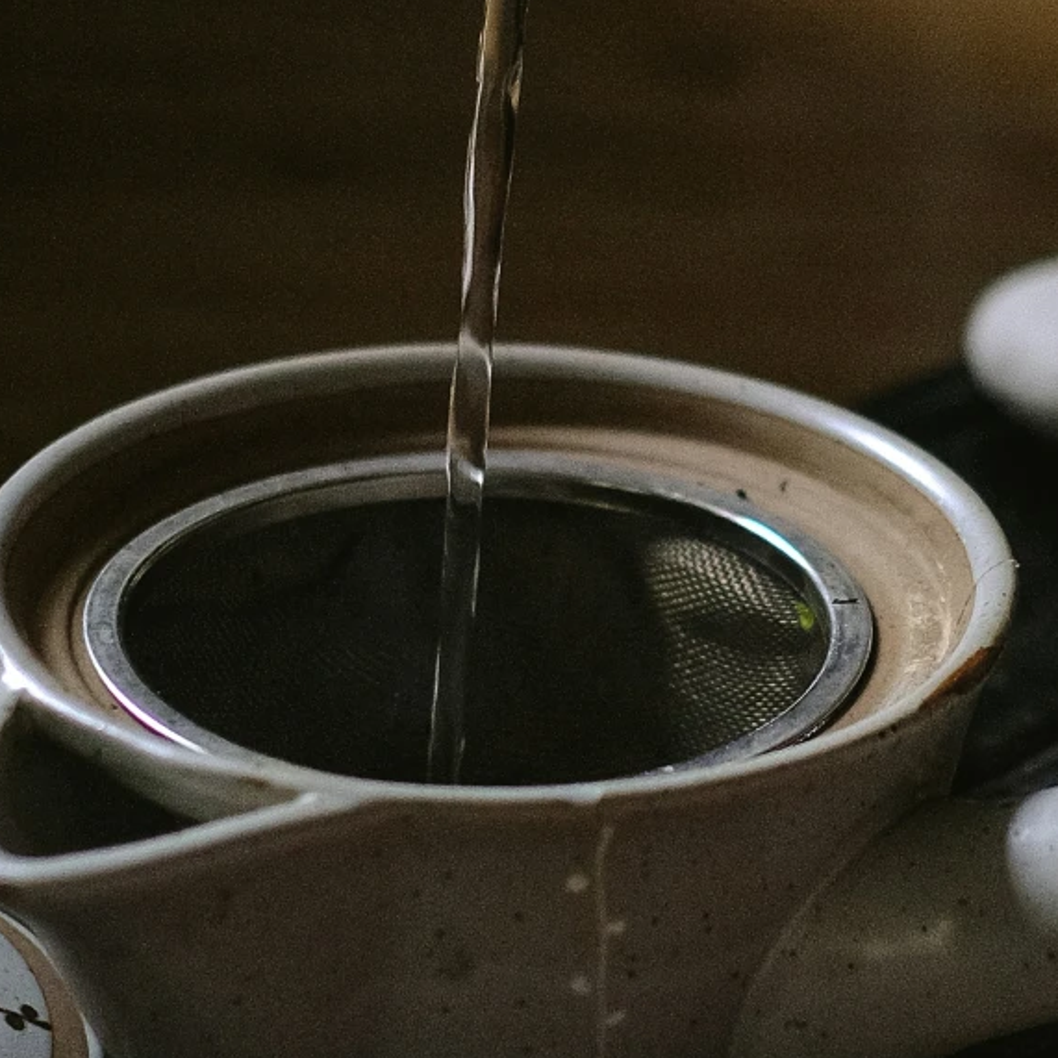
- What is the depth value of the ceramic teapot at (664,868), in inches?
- 17.9 in
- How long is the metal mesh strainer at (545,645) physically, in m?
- 0.080 m
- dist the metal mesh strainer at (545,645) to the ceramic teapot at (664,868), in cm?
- 7.6 cm
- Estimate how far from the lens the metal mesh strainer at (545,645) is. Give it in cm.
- 53.0 cm
